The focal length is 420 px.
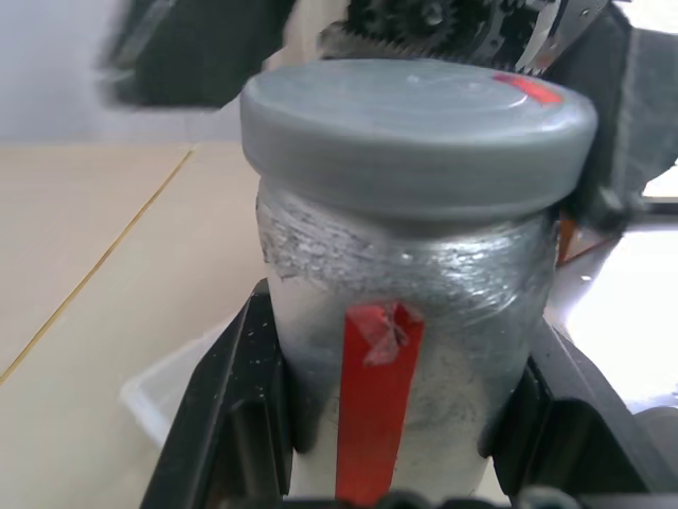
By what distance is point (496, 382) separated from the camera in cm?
6.0

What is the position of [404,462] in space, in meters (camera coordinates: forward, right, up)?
(0.066, 0.010, -0.033)

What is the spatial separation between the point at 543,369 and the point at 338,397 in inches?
1.25

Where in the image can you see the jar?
(408,351)

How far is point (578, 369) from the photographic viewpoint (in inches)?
2.52

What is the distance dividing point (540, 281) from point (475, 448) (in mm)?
30

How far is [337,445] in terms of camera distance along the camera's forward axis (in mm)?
66

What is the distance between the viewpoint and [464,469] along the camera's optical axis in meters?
0.07

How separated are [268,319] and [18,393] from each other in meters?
0.26

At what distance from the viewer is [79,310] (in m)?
0.31

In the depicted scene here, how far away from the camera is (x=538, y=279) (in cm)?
5.7

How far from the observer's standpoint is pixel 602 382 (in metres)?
0.06

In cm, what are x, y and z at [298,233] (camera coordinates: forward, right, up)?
(5.6, -0.5, 0.3)

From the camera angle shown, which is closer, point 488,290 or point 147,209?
point 488,290

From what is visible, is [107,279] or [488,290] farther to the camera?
[107,279]

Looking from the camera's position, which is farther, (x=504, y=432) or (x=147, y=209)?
(x=147, y=209)

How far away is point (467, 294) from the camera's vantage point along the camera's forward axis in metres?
0.05
